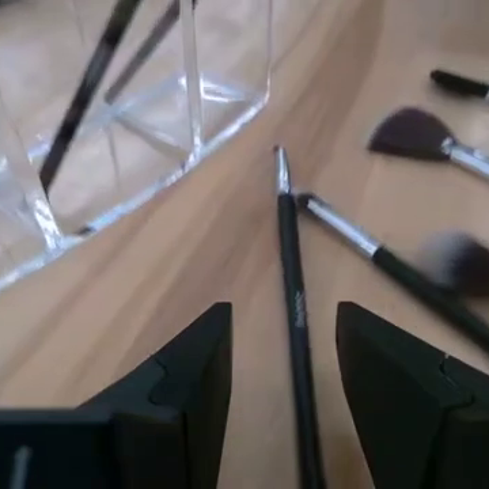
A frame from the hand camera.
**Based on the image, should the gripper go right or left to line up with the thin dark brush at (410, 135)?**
right

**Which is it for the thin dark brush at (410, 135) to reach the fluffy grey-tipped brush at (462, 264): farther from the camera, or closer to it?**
closer

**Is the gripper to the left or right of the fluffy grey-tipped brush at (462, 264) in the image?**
left

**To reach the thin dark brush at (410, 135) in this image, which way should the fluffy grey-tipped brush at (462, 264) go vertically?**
up

